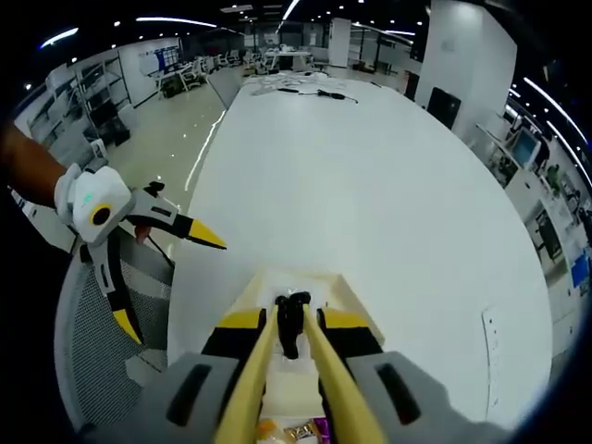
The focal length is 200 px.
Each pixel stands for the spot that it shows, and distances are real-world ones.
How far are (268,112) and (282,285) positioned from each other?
653 mm

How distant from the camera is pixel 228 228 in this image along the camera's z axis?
0.34 metres

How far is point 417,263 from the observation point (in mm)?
299

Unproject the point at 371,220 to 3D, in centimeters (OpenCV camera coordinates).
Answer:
(15.0, -0.7, 35.4)

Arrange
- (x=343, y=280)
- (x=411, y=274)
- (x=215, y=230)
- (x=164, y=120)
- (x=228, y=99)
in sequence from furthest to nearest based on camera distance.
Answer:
(x=164, y=120)
(x=228, y=99)
(x=215, y=230)
(x=411, y=274)
(x=343, y=280)

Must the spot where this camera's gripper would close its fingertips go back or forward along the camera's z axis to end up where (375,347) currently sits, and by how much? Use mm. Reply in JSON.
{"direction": "back", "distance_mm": 64}

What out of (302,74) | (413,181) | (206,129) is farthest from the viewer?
(206,129)

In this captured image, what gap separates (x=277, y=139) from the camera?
0.52m

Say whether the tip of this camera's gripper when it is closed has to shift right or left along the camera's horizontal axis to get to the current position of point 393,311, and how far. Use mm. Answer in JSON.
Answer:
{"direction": "right", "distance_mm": 144}

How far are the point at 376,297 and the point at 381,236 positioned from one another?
118mm

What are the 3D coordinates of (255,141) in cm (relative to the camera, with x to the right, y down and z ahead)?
(-10.8, -23.5, 51.6)

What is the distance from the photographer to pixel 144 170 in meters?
1.86

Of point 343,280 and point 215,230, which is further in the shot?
point 215,230

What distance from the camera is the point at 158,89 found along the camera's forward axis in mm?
3569

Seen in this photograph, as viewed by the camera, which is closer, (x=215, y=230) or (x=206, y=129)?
(x=215, y=230)

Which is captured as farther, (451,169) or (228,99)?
(228,99)

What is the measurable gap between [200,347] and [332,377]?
10.08 inches

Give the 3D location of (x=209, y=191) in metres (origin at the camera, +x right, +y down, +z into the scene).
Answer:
(-0.184, -0.071, 0.396)

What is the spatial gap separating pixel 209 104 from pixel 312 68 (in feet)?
10.27

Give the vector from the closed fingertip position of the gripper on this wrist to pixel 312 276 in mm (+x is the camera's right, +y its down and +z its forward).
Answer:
(14, 15, 131)

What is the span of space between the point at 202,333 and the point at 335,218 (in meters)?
0.30

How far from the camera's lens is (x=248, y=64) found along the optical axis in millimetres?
4196

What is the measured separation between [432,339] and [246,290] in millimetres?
306

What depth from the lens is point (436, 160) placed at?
51.2cm

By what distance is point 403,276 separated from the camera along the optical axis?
28.6 cm

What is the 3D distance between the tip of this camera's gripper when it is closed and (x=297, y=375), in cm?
15.7

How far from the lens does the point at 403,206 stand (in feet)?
1.24
